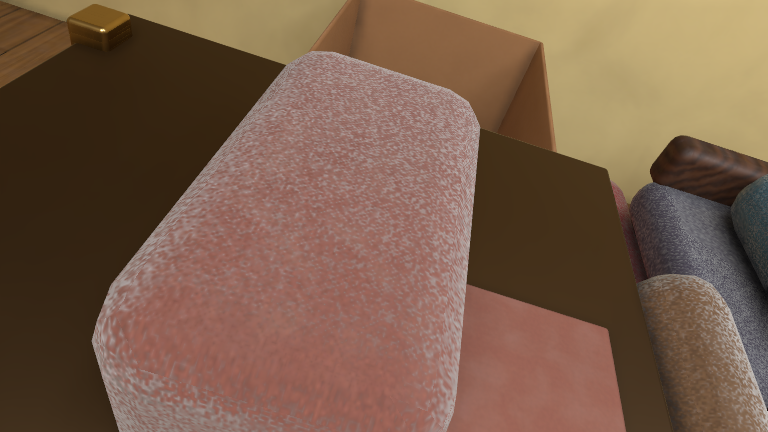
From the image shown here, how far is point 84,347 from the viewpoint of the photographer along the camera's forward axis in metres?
0.469

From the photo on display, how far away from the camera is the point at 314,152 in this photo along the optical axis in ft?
1.551

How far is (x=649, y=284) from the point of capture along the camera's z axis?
71.7 cm

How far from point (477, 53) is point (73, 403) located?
1.593m

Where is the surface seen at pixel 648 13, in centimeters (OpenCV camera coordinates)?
(86.7, -66.4, 161.0)

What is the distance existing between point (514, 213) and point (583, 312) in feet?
0.616

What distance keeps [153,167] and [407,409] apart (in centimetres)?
50.3

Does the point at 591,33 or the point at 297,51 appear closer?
the point at 591,33

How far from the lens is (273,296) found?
34.7 cm

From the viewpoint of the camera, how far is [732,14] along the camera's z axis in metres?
1.566

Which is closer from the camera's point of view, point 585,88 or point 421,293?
point 421,293

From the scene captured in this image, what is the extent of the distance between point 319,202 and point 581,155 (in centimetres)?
180.3

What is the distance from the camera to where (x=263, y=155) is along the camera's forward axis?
0.452 meters

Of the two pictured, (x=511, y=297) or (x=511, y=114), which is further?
(x=511, y=114)

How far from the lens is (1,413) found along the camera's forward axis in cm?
41.4

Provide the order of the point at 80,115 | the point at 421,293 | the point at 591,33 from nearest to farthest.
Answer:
the point at 421,293
the point at 80,115
the point at 591,33

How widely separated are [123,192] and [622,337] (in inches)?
26.27

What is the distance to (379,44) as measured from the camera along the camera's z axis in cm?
176.1

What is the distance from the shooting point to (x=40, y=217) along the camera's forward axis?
1.838ft

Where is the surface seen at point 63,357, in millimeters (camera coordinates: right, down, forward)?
(-299, 132, 458)

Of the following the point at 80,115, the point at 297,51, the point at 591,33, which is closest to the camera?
the point at 80,115

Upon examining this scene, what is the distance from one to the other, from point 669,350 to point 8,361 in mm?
741

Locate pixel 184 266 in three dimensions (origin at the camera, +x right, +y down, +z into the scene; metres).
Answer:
(-0.141, 0.036, 0.347)
